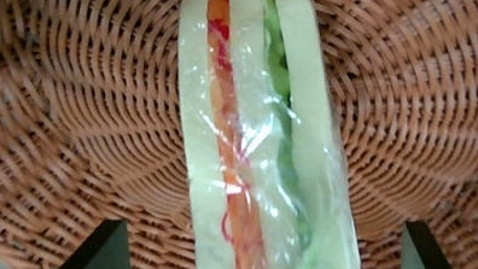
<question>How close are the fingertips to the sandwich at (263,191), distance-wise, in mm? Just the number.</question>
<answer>22</answer>
